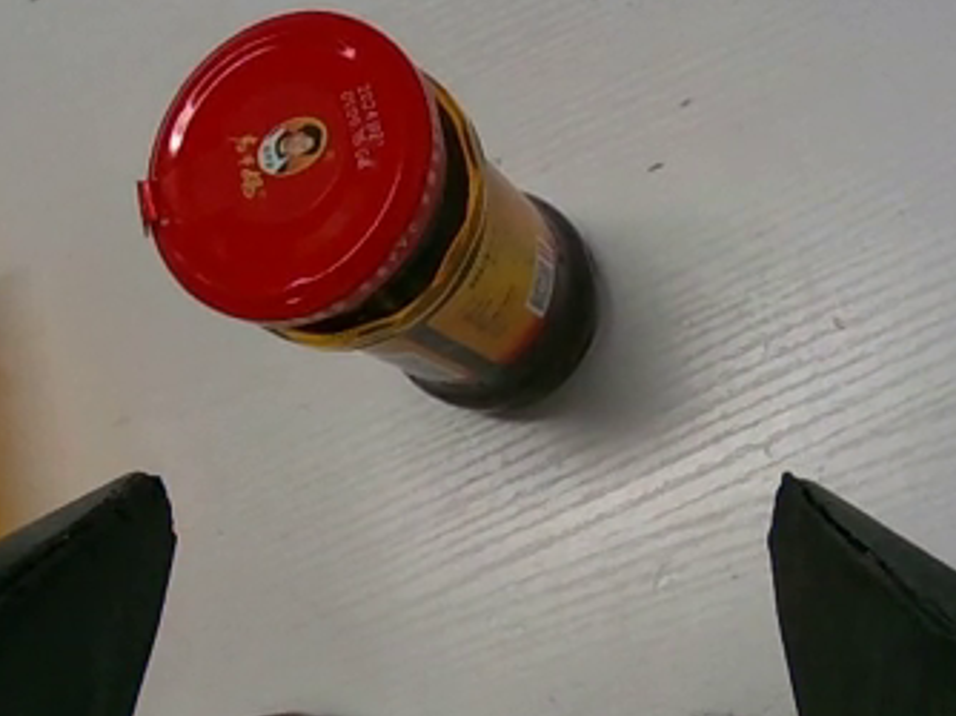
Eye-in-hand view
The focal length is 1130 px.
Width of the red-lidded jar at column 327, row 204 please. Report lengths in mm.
~60 millimetres
